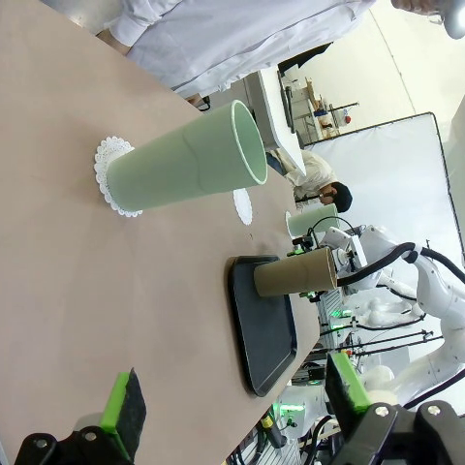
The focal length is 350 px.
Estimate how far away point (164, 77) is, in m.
0.770
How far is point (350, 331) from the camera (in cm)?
255.7
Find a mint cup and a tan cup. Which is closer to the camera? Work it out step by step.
Mint cup: pixel (215, 154), depth ≈ 30.6 cm
Tan cup: pixel (307, 271), depth ≈ 66.0 cm
Compare the depths: 30.6 < 66.0
Closer: mint cup
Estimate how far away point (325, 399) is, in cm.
103.8
